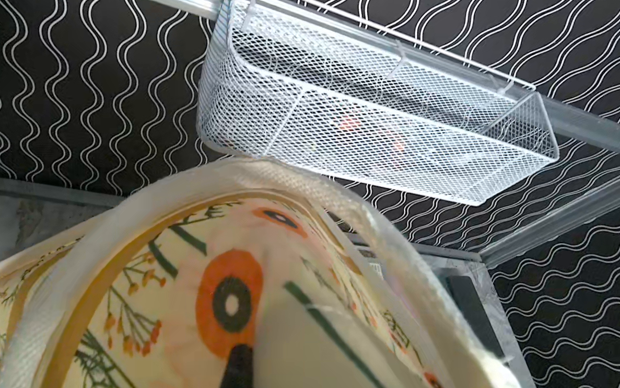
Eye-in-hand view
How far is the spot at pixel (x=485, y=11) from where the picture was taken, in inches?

17.1 inches

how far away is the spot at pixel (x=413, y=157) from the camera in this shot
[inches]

15.7 inches

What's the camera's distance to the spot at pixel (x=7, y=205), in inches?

18.6 inches

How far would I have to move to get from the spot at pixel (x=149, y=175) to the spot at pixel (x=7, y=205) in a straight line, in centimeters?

21.0 centimeters

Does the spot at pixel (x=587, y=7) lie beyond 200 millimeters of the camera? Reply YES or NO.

YES

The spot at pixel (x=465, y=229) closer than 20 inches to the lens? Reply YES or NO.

NO

